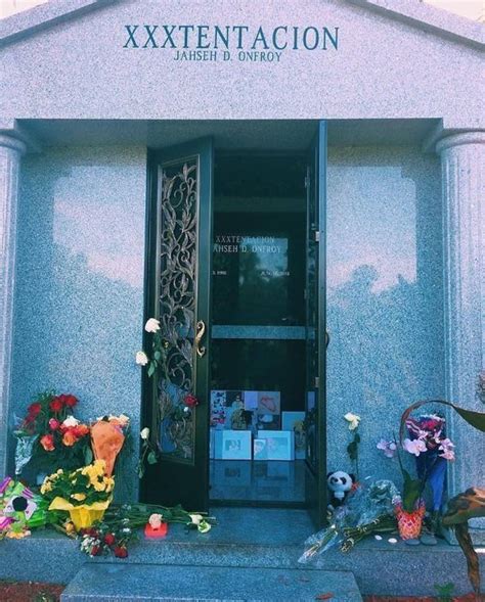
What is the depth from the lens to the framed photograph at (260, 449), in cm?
585.5
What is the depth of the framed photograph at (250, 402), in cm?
613.3
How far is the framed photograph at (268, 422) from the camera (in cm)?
607.8
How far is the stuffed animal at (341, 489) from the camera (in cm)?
419.5
